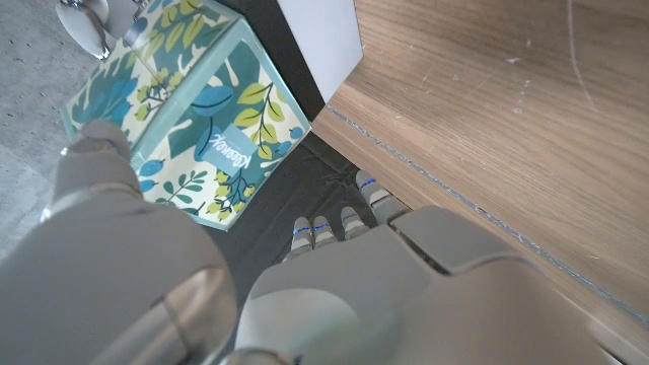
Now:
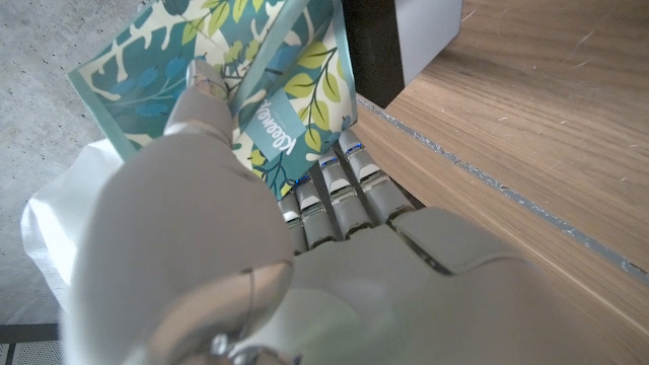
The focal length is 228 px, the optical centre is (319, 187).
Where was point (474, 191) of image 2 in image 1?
[393, 163]
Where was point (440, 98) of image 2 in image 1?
[357, 97]
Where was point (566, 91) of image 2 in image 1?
[424, 106]
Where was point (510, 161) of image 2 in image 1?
[408, 145]
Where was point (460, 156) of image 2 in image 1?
[380, 139]
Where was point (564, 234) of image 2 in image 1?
[446, 192]
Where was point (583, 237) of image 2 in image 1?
[455, 193]
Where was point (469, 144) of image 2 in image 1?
[382, 131]
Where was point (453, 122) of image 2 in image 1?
[370, 114]
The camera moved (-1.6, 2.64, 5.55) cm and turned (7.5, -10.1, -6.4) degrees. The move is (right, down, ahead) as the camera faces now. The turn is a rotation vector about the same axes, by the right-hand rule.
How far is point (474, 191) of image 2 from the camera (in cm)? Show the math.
Match in image 1: (393, 163)
Lens distortion: small
Corrected for the turn = (393, 163) rotated by (-7.5, 10.1, 6.4) degrees = (441, 204)
Parallax in x = 441 - 474 = -33 px
Pixels from centre = 441 - 319 = 122 px
Depth = (focal length × move right - pixels from centre × move ahead) / parallax = (228 × (-1.6) - 122 × 5.55) / (-33) = (-364.8 - 677.1) / (-33) = -1041.9 / (-33) = 31.6 cm
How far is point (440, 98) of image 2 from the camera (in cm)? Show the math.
Match in image 1: (357, 97)
Lens distortion: small, but non-square pixels can throw off triangulation
Depth ≈ 24.6 cm
